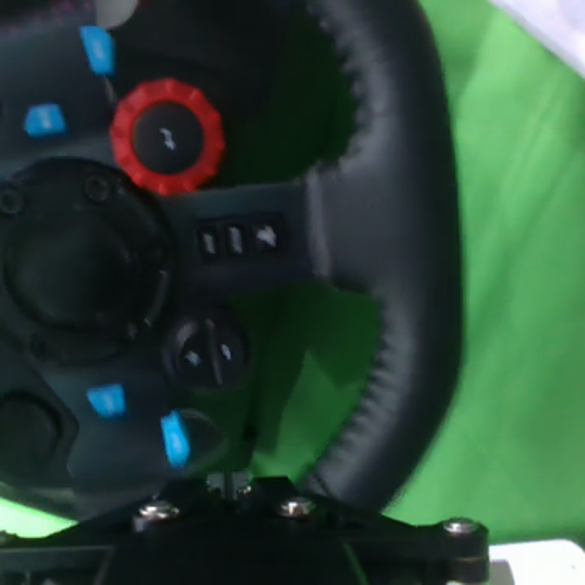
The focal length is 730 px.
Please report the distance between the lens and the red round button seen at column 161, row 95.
Around 0.227 m.
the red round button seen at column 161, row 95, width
Around 0.033 m.
